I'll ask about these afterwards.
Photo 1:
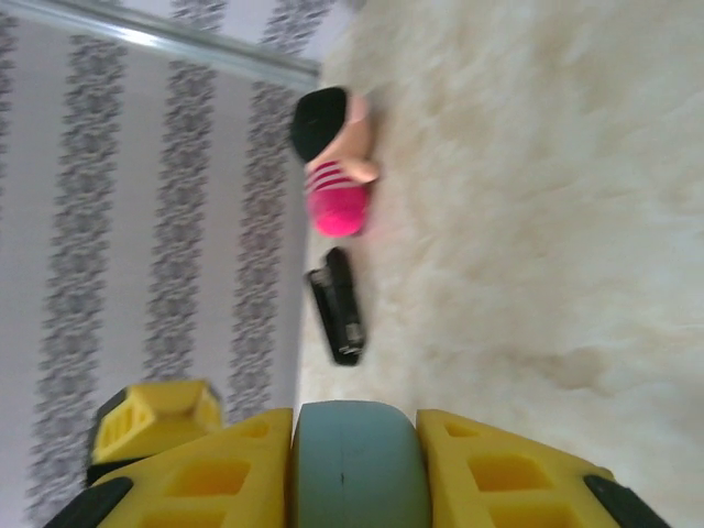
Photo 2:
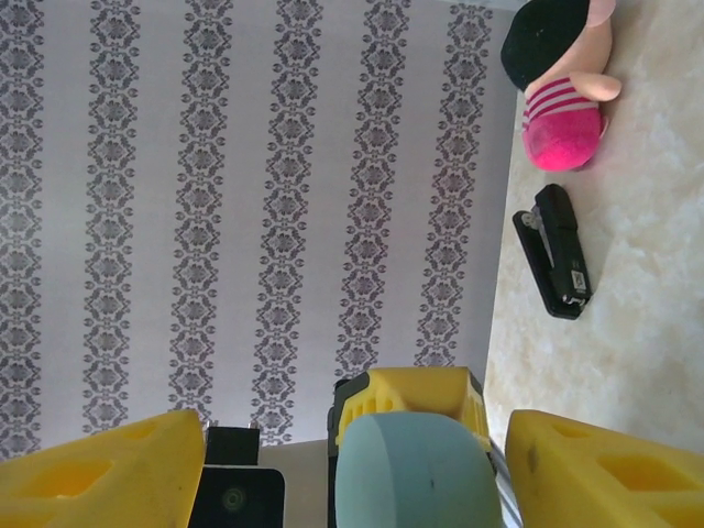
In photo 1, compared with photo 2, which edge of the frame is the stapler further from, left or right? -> right
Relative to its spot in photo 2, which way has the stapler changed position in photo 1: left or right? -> left
